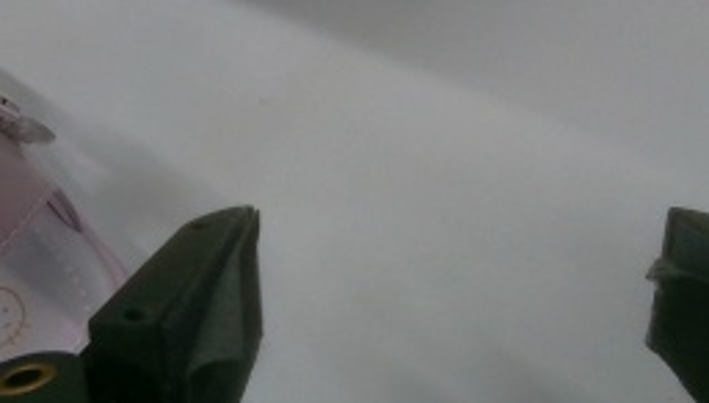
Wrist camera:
Question: Looking at this photo, is the spot at pixel 531,282 or the spot at pixel 28,23 farther from where the picture was taken? Use a full sentence.
Answer: Measured from the camera, the farther of the spot at pixel 531,282 and the spot at pixel 28,23 is the spot at pixel 28,23.

Question: Depth estimate for the spot at pixel 384,316, please. I need it in inches. Use a full sentence.
Answer: From where the picture was taken, the spot at pixel 384,316 is about 5.7 in away.

Question: Let me know the depth of the spot at pixel 224,266. I need it in inches. Use a full sentence.
Answer: From the viewpoint of this photo, the spot at pixel 224,266 is 3.4 in away.

